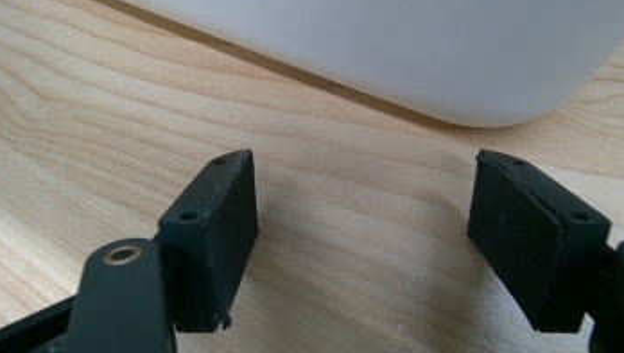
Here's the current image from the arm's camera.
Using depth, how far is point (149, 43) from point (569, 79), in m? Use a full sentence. The distance from point (149, 43) to point (569, 79) is 0.134 m.
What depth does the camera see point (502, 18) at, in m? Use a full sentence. The distance from the camera to point (502, 18) comes out to 0.075 m.
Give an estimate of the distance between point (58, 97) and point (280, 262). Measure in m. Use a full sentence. A straight line from point (58, 97) to point (280, 262) would be 0.095 m long.
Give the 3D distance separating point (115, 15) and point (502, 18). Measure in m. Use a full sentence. In the real scene, point (115, 15) and point (502, 18) are separated by 0.139 m, point to point.
